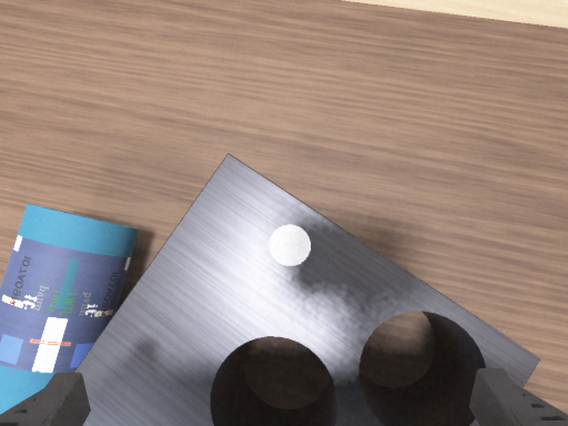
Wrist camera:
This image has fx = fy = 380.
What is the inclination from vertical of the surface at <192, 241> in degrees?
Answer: 90
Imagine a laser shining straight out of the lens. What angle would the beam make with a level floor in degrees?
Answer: 80
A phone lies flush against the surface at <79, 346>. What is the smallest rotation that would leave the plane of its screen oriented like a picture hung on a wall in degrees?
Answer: 28
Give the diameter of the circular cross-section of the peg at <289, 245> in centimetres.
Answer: 1.5
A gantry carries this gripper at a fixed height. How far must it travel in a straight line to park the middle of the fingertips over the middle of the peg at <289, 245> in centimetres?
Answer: 4.2
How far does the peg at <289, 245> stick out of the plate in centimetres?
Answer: 0.7
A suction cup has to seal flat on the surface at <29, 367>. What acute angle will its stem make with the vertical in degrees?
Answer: 24
